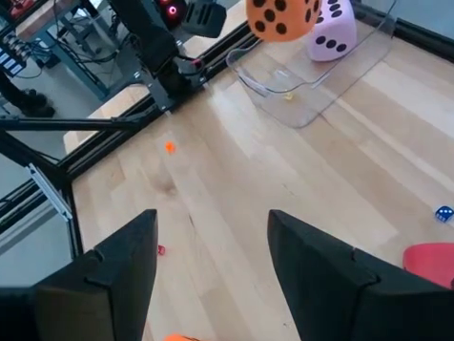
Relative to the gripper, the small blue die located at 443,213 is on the right.
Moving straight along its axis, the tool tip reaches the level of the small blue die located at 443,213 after 9 in.
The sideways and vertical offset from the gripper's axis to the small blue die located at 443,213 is 12 in right and 5 in down.
